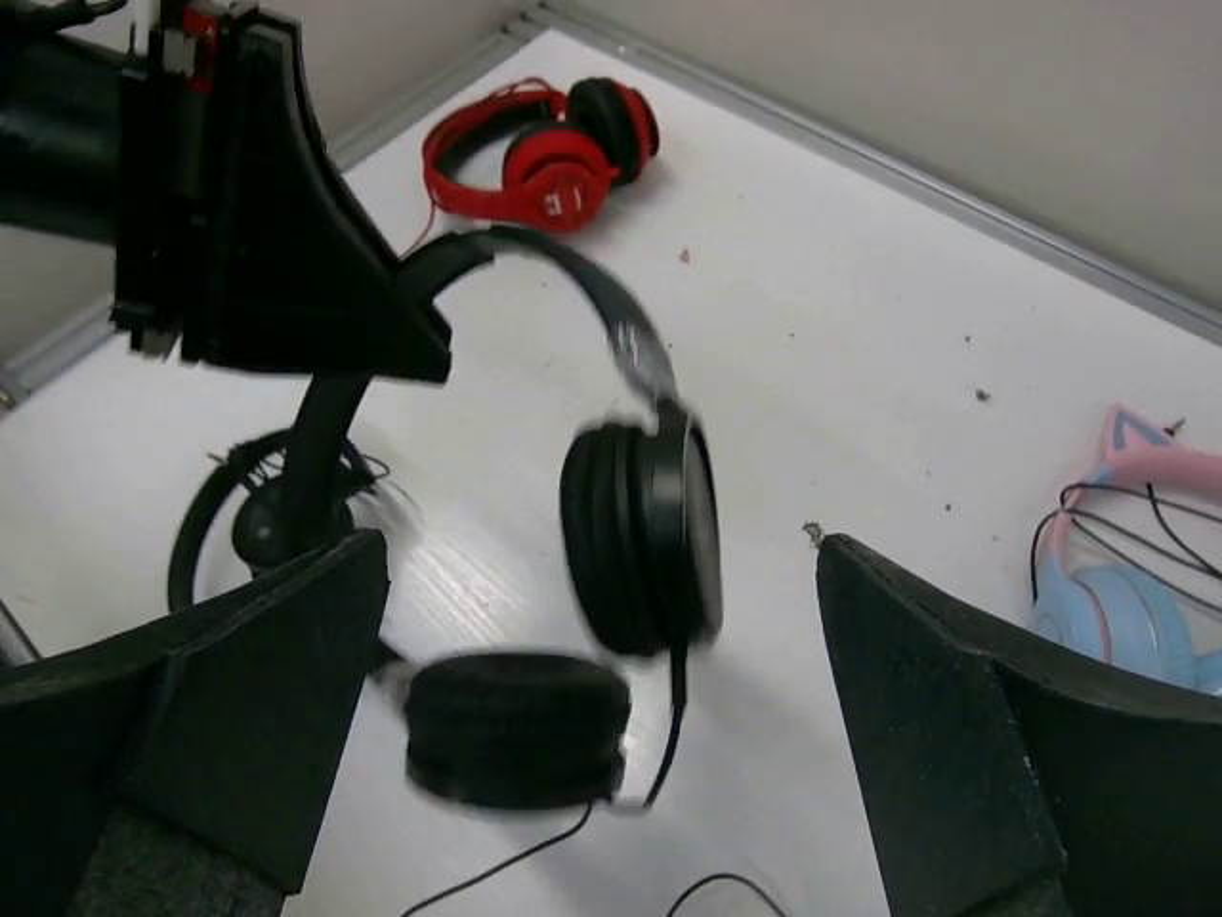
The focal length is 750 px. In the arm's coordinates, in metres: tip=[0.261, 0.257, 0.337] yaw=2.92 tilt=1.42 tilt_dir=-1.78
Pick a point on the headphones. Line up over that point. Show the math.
Headphones: at (640, 516)
Going straight down, the gripper lands at: (620, 626)
Offset right in the image ≈ 0.007 m
Offset up in the image ≈ 0.022 m
Image right, in the arm's axes = (cos(yaw), sin(yaw)) = (cos(2.92), sin(2.92)) = (-0.976, 0.220)
Image up, in the arm's axes = (-sin(yaw), cos(yaw)) = (-0.220, -0.976)
Move = offset right × image right + offset up × image up = 0.007 × (-0.976, 0.220) + 0.022 × (-0.220, -0.976) = (-0.012, -0.020) m
New position = tip + move = (0.261, 0.257) + (-0.012, -0.020) = (0.249, 0.237) m
Length of the move = √((-0.012)² + (-0.020)²) = 0.023 m
Lined up before moving (within 0.02 m)? 0.023 ≥ 0.02, so no
